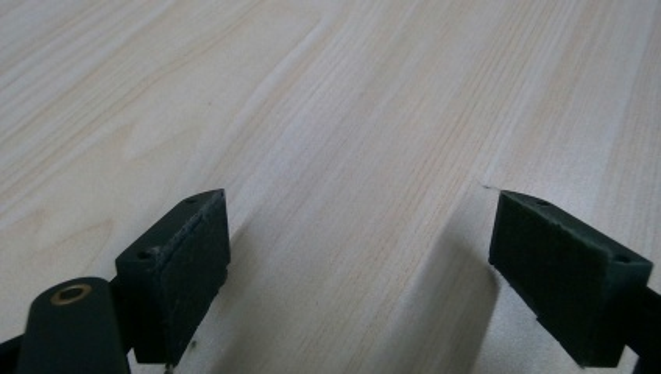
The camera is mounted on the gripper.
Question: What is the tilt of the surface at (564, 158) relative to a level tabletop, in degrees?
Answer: 0 degrees.

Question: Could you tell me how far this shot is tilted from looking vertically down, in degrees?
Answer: 23 degrees.

